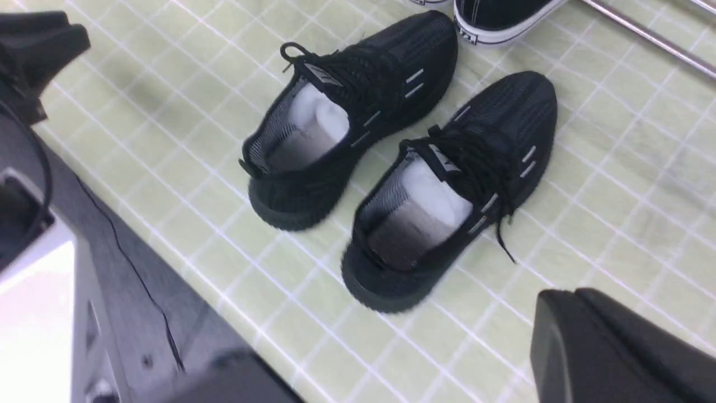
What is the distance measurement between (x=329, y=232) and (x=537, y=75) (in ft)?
0.809

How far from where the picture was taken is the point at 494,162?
0.423 metres

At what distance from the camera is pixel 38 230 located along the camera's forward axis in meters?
0.484

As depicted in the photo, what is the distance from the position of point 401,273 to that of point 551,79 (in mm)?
277

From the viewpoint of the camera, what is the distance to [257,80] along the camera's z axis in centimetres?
54.3

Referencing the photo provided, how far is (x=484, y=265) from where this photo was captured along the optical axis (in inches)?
18.52

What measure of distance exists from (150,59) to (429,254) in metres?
0.386

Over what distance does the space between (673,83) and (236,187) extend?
45.2 cm

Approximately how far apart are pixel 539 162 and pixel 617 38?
18.8cm

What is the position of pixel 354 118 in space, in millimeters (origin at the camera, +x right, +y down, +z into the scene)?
(-12, -78, 433)

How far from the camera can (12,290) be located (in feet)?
1.612

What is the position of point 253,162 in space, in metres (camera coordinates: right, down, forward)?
(-0.094, -0.040, 0.415)

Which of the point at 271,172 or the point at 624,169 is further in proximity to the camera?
the point at 624,169

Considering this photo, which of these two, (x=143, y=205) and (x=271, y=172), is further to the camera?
(x=143, y=205)

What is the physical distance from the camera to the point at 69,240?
50.8 cm

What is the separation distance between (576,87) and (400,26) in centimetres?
19.1

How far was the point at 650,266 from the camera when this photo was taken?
0.457m

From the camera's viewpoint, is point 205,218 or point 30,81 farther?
point 205,218

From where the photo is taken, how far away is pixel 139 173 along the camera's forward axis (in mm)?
516

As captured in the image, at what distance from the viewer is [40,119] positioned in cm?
41.9

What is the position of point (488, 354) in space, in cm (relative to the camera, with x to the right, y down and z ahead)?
(10.5, 12.5, 44.3)
